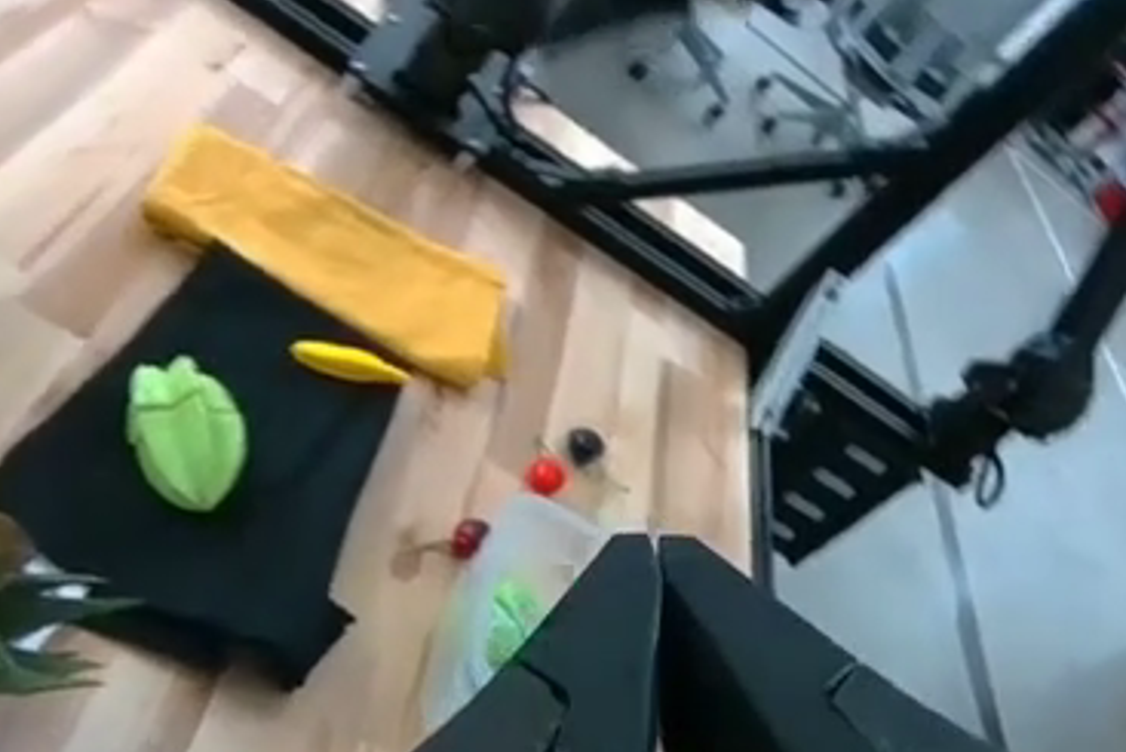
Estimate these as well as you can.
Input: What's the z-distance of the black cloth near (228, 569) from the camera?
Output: 46.1 cm.
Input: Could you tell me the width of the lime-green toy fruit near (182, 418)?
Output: 5.1 cm.
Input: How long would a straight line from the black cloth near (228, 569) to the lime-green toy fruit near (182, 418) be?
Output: 7.3 cm.
